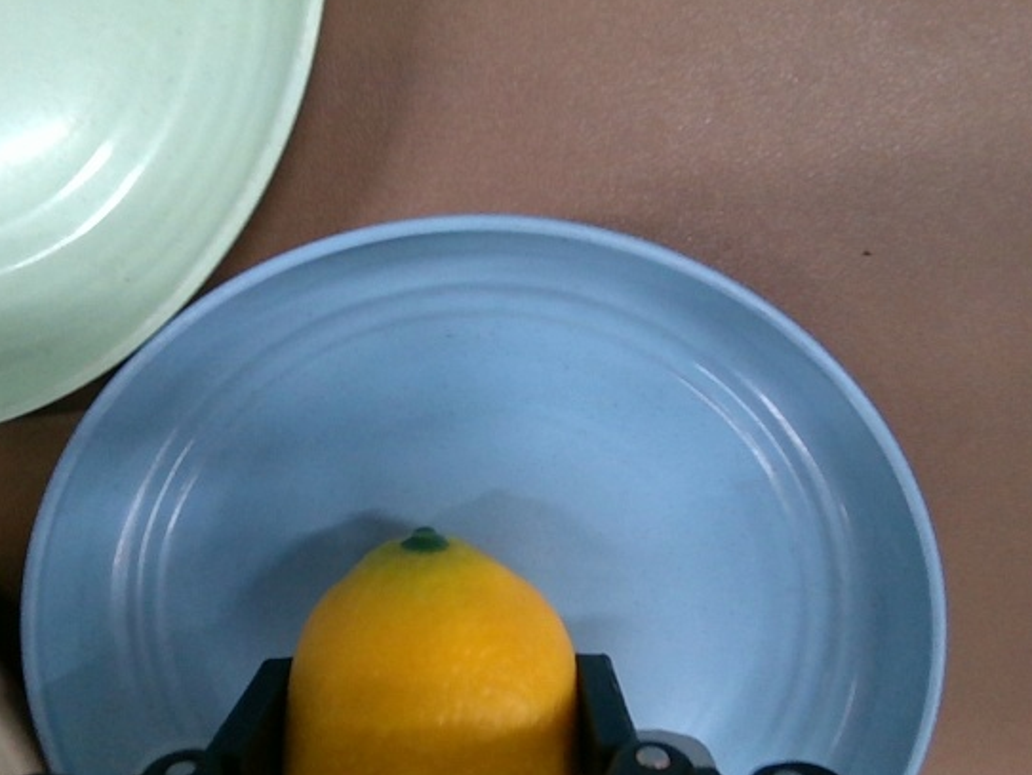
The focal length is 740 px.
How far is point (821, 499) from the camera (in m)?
0.161
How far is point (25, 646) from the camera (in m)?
0.155
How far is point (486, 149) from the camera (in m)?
0.155
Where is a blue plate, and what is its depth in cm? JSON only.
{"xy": [726, 530], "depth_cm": 16.6}
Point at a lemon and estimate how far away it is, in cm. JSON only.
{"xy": [429, 703], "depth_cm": 12.2}
